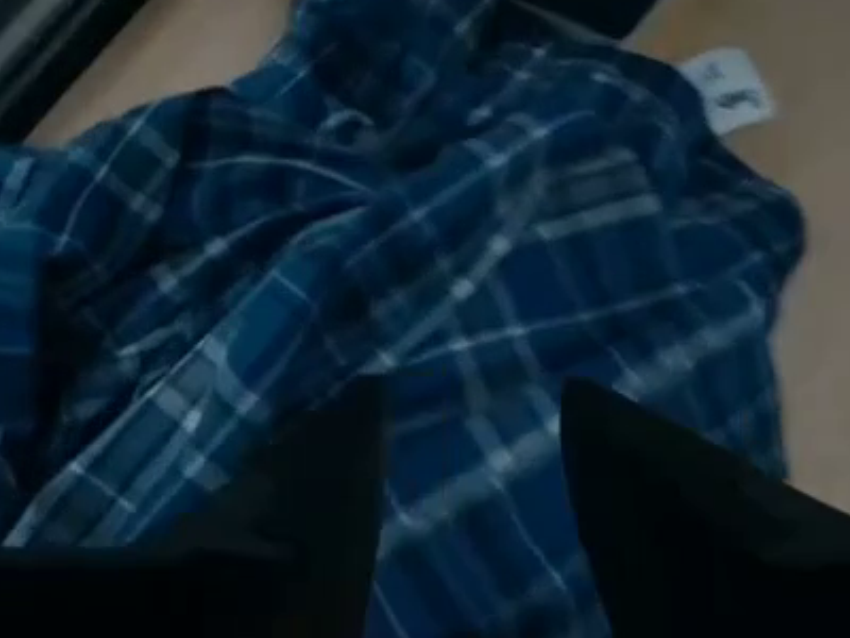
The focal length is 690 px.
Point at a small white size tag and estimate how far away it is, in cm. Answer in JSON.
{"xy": [721, 71], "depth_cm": 29.1}
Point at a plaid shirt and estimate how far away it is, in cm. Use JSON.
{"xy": [453, 211], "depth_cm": 17.5}
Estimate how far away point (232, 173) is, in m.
0.22
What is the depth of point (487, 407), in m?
0.17
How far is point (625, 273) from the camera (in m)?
0.21
